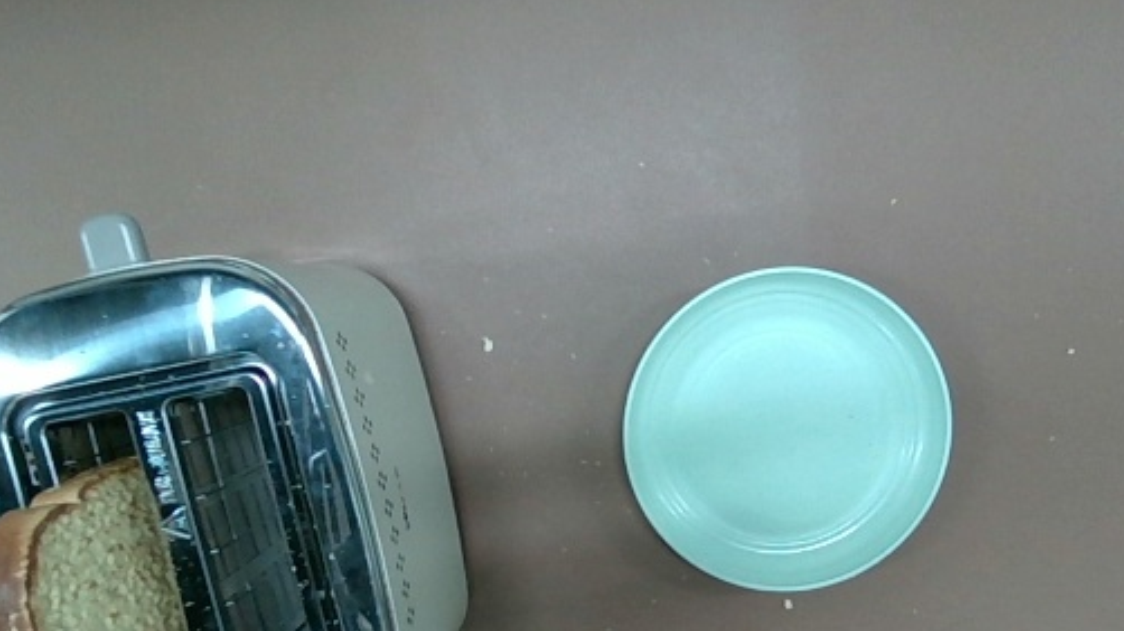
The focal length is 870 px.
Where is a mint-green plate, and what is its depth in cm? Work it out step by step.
Position in the image: (791, 426)
Opposite edges: (623, 429), (952, 429)
Apparent span = 952 - 623 = 329 px
True span: about 20.0 cm
Depth = focal length * true span / apparent span = 870 * 20.0 / 329 = 52.9 cm
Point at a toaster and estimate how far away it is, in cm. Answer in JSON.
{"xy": [383, 495], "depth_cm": 39.7}
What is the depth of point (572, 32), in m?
0.517
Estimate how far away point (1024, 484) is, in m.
0.556
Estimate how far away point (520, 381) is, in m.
0.543
